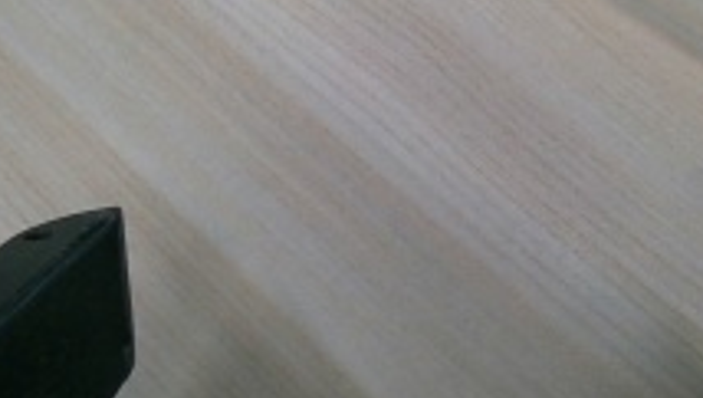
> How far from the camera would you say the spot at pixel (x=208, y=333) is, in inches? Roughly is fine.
~4 inches
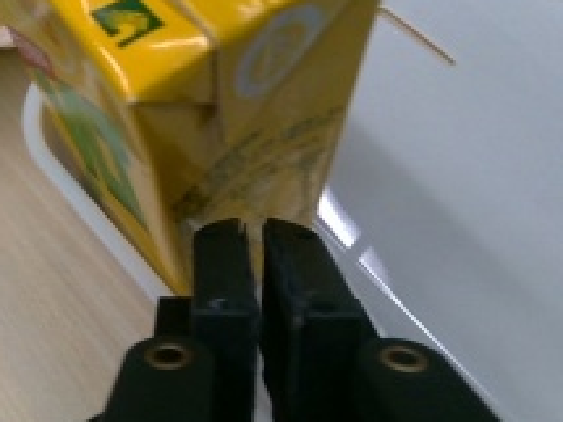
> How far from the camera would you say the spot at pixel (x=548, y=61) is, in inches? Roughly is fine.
~9 inches
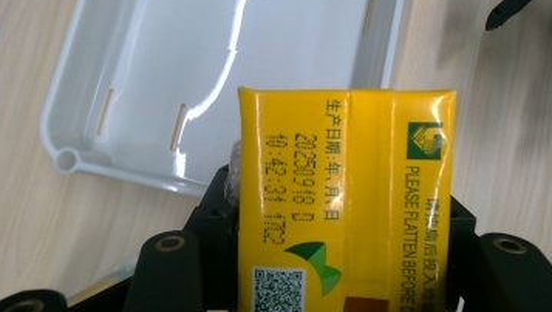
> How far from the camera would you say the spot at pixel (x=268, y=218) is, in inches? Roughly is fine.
~3 inches
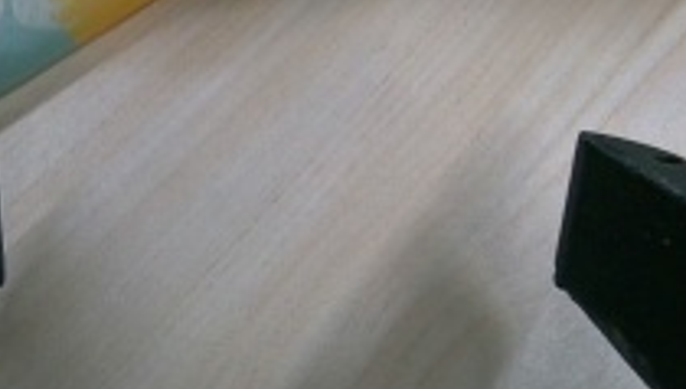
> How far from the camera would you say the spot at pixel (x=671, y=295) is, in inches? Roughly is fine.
~3 inches
